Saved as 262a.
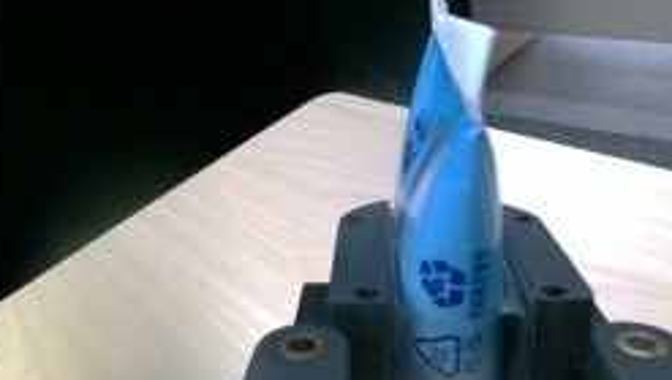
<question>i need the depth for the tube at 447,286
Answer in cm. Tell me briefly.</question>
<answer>The camera is 7.7 centimetres from the tube at 447,286.</answer>
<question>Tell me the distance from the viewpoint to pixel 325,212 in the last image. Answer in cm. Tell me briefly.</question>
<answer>Depth: 42.2 centimetres.</answer>
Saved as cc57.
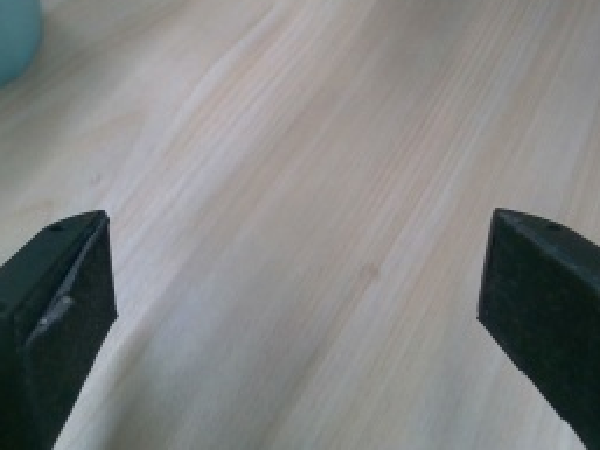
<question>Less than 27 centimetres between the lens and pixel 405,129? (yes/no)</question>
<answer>Yes</answer>
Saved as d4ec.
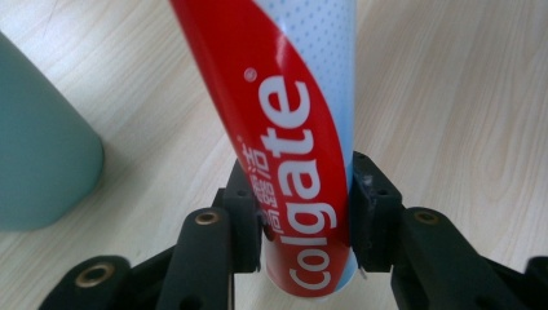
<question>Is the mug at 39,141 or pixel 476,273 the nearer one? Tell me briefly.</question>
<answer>The closer one is pixel 476,273.</answer>
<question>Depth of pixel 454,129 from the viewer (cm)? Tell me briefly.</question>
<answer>It's about 17.9 centimetres away.</answer>
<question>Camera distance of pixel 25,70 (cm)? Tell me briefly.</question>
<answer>The camera is 11.2 centimetres from pixel 25,70.</answer>
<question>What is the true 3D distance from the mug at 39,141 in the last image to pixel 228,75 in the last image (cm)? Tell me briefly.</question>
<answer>Approximately 10.7 centimetres.</answer>
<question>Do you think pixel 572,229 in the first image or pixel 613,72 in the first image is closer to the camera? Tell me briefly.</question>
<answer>Looks like pixel 572,229 in the first image.</answer>
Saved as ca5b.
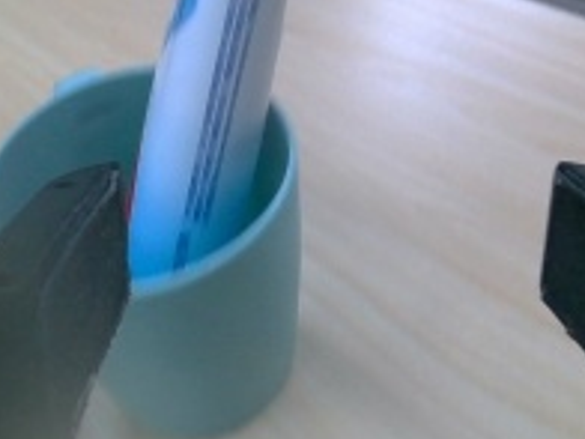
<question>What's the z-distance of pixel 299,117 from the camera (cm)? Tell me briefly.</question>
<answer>About 33.2 centimetres from the camera.</answer>
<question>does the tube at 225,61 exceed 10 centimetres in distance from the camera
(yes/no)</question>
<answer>Yes</answer>
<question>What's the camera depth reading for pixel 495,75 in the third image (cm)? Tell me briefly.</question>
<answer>Approximately 19.8 centimetres.</answer>
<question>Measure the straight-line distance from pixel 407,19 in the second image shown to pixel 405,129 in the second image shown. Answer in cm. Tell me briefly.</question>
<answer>That's roughly 5.5 centimetres.</answer>
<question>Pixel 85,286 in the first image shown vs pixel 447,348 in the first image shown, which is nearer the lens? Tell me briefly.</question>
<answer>Pixel 447,348 in the first image shown is in front.</answer>
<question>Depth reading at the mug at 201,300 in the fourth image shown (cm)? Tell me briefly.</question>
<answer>I'd estimate 15.6 centimetres.</answer>
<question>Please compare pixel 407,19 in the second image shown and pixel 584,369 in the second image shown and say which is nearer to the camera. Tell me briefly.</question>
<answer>Pretty sure it's pixel 584,369 in the second image shown.</answer>
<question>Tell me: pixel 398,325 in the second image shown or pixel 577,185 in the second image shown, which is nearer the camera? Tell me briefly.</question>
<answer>Pixel 398,325 in the second image shown is nearer.</answer>
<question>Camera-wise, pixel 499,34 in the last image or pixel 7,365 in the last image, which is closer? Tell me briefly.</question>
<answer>Pixel 7,365 in the last image.</answer>
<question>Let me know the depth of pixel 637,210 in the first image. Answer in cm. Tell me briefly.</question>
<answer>Roughly 33.3 centimetres.</answer>
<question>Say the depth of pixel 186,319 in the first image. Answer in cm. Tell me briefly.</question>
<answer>Depth: 37.2 centimetres.</answer>
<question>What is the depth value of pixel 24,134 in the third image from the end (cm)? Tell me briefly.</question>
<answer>Pixel 24,134 in the third image from the end sits about 14.5 centimetres away.</answer>
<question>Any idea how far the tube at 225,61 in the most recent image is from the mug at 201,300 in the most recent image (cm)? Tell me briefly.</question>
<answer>Looks like 5.8 centimetres.</answer>
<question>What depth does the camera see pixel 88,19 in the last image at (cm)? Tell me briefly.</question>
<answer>It's about 41.5 centimetres away.</answer>
